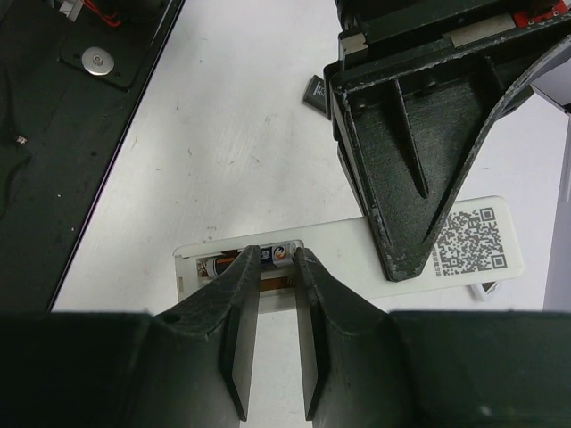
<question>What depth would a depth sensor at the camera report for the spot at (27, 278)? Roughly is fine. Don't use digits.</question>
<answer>three hundred twenty-one millimetres</answer>
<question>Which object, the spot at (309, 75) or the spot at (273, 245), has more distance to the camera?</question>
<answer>the spot at (309, 75)</answer>
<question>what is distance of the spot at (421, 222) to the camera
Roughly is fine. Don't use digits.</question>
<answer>one hundred thirty-eight millimetres</answer>
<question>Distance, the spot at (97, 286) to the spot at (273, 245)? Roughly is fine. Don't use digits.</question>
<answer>two hundred sixty-nine millimetres</answer>
